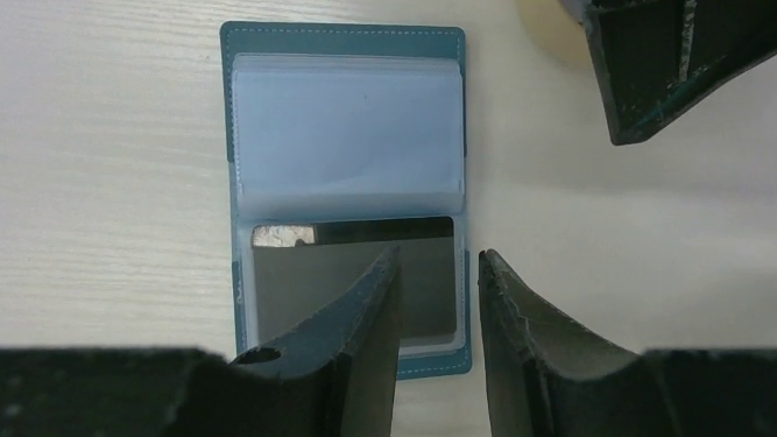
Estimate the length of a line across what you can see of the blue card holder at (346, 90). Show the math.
Actual size ≈ 9.9 cm
Edges: (231, 202), (465, 197)
Apparent size = sqrt((465 - 231)^2 + (202 - 197)^2) = 234 px
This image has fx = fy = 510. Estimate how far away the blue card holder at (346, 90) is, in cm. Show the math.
Distance = focal length * actual size / apparent size = 510 * 9.9 / 234 = 21.6 cm
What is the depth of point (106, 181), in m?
0.208
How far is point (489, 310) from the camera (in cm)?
11.5
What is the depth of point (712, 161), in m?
0.257
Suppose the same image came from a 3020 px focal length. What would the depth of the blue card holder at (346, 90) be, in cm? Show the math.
Distance = focal length * actual size / apparent size = 3020 * 9.9 / 234 = 127.8 cm
